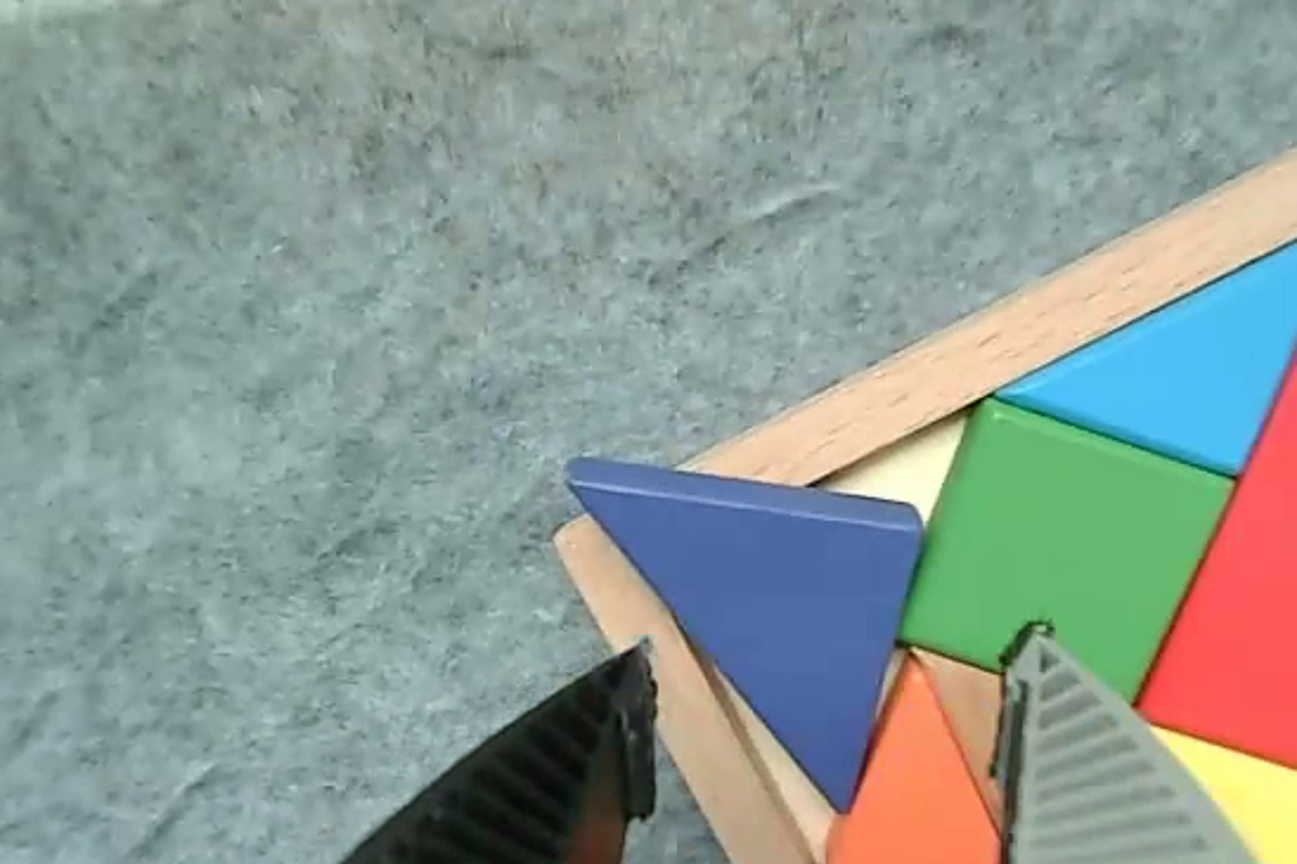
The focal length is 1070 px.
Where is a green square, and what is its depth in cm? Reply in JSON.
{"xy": [1080, 531], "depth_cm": 14.5}
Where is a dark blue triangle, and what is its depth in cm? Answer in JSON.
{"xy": [786, 578], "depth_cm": 13.9}
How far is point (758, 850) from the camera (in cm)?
16.0
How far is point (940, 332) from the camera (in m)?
0.146
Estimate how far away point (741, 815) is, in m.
0.159
